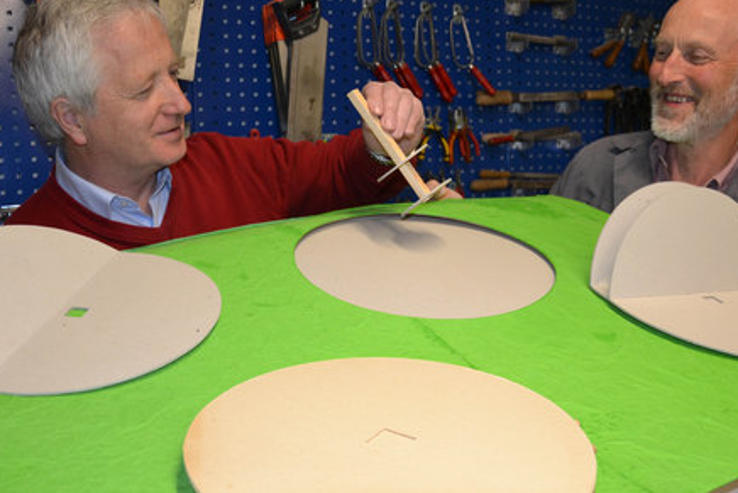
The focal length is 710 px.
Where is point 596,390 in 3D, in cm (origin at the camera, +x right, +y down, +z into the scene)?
(28, 17, 85)

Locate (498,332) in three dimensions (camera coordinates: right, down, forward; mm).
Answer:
(179, 119, 970)

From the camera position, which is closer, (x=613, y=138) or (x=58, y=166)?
(x=58, y=166)

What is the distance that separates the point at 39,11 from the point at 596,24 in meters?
2.62

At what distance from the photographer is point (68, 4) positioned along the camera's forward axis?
144 cm

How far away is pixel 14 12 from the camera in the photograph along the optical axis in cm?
218

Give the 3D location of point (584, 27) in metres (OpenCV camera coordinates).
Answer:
(1.02, -1.03, 3.29)

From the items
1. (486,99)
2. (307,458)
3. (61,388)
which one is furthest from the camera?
(486,99)

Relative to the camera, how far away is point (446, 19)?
9.58 ft

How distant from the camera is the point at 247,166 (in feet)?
5.51

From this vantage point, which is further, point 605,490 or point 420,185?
point 420,185

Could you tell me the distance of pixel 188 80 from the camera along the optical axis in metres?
2.40

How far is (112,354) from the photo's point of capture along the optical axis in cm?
86

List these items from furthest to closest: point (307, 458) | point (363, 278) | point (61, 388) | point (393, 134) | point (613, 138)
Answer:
1. point (613, 138)
2. point (393, 134)
3. point (363, 278)
4. point (61, 388)
5. point (307, 458)

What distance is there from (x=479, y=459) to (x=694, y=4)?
1.86m

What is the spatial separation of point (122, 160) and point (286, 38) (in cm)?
122

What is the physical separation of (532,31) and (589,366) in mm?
2547

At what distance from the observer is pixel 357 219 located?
1.32 meters

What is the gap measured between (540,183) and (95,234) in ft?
7.12

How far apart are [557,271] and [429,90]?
1.86 metres

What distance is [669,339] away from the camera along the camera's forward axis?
991mm

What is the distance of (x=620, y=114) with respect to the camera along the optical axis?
11.0 ft

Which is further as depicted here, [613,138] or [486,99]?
[486,99]
